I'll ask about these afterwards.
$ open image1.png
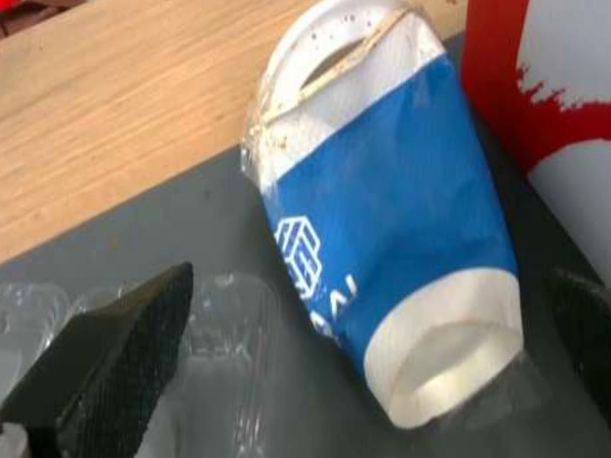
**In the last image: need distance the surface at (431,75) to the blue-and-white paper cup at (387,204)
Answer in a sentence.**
The actual distance between the surface at (431,75) and the blue-and-white paper cup at (387,204) is close to 4.7 cm.

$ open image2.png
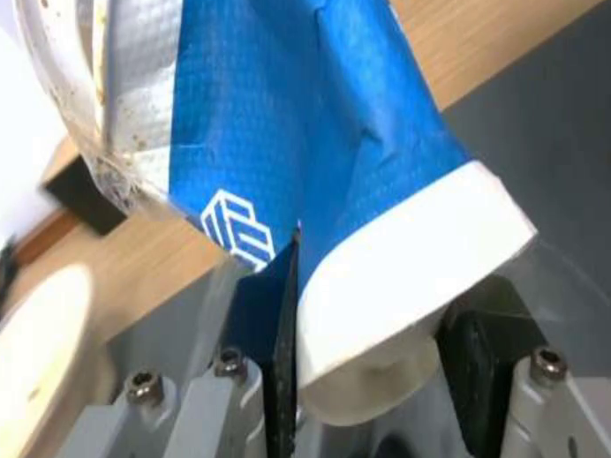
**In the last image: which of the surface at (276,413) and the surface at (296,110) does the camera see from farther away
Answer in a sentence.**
Seen from the camera, of the surface at (276,413) and the surface at (296,110) the further one is the surface at (296,110).

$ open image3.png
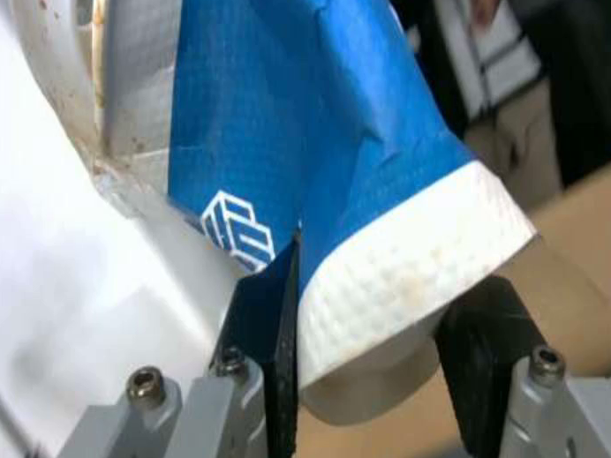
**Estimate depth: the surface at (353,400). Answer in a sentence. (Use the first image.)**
The camera sees the surface at (353,400) at a depth of 18.3 cm.

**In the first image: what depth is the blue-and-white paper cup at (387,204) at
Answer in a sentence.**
Looking through the camera, the blue-and-white paper cup at (387,204) is about 16.8 cm away.

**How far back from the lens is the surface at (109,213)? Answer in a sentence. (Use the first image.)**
Along the camera's viewing axis, the surface at (109,213) is 27.1 cm out.

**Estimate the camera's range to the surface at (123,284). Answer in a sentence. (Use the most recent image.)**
The distance between the lens and the surface at (123,284) is 72.9 cm.

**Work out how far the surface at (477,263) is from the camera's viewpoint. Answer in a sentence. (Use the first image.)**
From the lens, the surface at (477,263) is about 13.8 cm away.

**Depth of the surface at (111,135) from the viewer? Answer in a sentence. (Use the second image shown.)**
From the lens, the surface at (111,135) is about 12.0 cm away.

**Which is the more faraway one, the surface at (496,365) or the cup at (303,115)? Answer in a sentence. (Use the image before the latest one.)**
Between the surface at (496,365) and the cup at (303,115), the object deeper in the scene is the cup at (303,115).

